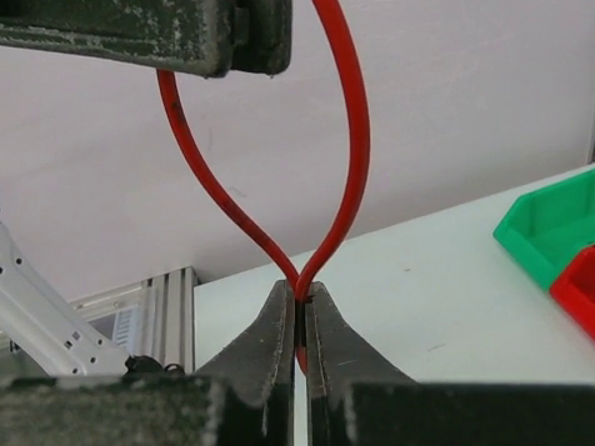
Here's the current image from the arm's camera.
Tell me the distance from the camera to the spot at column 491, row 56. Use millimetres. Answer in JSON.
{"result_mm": 695}
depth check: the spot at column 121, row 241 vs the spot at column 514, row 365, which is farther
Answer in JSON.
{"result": "spot at column 121, row 241"}
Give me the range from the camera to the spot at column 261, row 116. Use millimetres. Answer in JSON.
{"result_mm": 692}
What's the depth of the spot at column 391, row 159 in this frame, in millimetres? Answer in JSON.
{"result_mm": 769}
